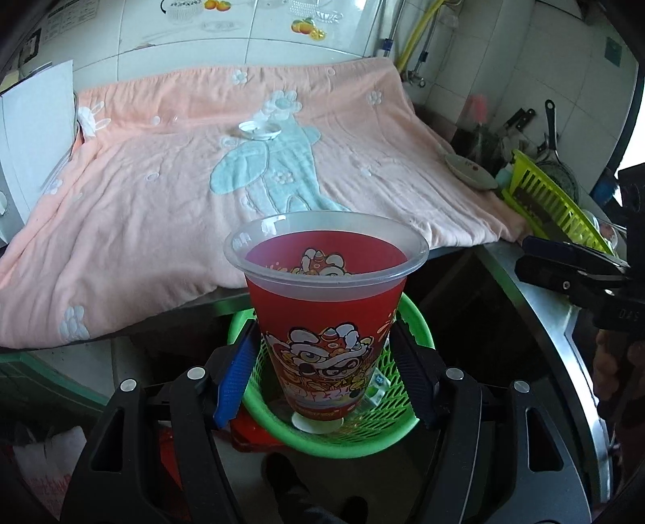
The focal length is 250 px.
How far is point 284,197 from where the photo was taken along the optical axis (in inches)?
13.70

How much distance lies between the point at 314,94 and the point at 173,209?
18.71 inches

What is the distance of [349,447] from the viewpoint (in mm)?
207

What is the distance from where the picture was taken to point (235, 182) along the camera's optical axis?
0.346 m

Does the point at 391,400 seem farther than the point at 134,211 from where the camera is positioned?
Yes

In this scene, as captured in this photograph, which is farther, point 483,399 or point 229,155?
point 229,155

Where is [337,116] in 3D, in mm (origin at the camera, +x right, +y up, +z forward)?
(35, 396, 601)

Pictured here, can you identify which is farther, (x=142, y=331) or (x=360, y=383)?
(x=142, y=331)

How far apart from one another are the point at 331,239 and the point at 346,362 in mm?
67

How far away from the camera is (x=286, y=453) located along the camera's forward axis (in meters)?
0.670

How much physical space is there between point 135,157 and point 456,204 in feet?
2.155

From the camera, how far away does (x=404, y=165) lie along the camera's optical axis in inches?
21.10

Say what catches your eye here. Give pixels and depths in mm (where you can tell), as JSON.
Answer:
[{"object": "red cartoon-print plastic cup", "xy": [327, 319], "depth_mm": 85}, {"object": "green mesh basket", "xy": [415, 319]}, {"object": "yellow-green dish rack", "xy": [552, 201]}]

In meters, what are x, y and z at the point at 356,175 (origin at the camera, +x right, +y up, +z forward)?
(0.059, 0.157, 0.439)

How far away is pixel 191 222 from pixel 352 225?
8.80 inches

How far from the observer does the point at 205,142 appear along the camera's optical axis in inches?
16.46

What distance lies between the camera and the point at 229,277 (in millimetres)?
217

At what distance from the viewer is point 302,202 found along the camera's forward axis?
0.351 meters
